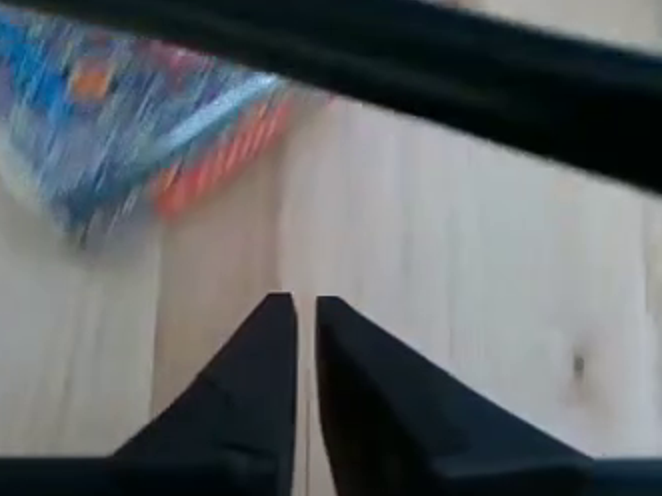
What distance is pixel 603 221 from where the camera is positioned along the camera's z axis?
0.19 m

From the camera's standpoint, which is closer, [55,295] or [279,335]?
[279,335]

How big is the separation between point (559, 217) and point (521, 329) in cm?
3.3

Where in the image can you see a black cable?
(397, 49)

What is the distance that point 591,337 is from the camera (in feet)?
0.61

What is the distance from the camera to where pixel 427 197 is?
0.589 ft

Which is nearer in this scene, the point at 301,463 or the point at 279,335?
the point at 279,335

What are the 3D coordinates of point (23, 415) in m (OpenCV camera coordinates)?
(-0.073, 0.040, 0.147)

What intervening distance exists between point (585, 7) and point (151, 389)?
0.541 ft

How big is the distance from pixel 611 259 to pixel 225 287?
0.11 meters

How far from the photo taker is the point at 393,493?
0.07m

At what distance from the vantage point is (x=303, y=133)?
173 millimetres

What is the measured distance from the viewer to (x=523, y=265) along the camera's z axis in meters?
0.18

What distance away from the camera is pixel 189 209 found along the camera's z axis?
0.16 meters

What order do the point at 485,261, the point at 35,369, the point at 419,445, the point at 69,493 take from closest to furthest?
the point at 69,493 → the point at 419,445 → the point at 35,369 → the point at 485,261

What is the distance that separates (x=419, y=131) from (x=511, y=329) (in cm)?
5.8

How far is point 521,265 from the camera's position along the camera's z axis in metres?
0.18

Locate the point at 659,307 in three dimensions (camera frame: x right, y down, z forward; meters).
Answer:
(0.088, 0.016, 0.191)
